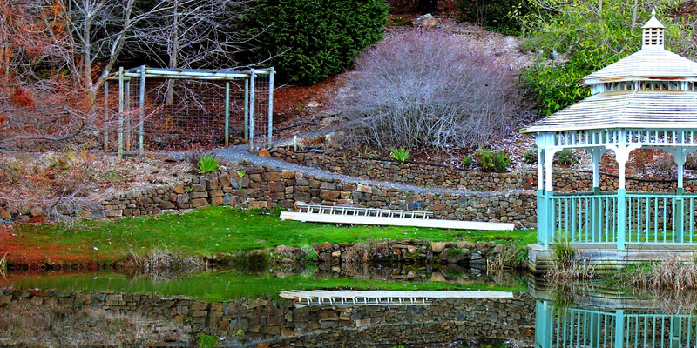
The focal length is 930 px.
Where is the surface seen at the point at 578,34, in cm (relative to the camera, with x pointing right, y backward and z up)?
(706, -2852, 430)

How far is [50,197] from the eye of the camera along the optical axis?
1797 cm

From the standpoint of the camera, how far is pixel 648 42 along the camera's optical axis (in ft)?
65.0

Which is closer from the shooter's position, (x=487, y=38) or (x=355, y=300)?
(x=355, y=300)

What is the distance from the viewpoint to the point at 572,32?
28.2m

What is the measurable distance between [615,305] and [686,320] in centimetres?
144

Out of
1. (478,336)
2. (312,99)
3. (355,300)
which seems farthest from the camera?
(312,99)

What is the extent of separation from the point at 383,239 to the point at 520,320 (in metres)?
6.23

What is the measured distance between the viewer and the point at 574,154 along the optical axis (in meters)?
27.6

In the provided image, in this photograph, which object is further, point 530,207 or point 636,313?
point 530,207

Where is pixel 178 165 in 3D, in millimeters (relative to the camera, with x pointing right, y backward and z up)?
(-4521, -24625, 220)

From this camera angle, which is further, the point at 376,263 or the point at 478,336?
the point at 376,263

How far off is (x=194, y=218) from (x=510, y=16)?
639 inches

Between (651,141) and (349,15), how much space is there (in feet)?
53.9

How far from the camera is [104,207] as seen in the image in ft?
72.9

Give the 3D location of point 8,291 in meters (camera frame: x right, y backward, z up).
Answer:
(-6.02, -16.42, -2.09)

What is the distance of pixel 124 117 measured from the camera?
836 inches

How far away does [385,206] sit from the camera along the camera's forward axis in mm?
24281

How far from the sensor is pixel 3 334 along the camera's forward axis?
1299cm

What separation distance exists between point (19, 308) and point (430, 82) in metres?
15.8

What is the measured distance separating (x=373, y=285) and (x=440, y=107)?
10879 millimetres

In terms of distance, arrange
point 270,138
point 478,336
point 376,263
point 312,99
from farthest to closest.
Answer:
point 312,99, point 270,138, point 376,263, point 478,336

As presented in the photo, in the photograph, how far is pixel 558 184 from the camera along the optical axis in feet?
82.9
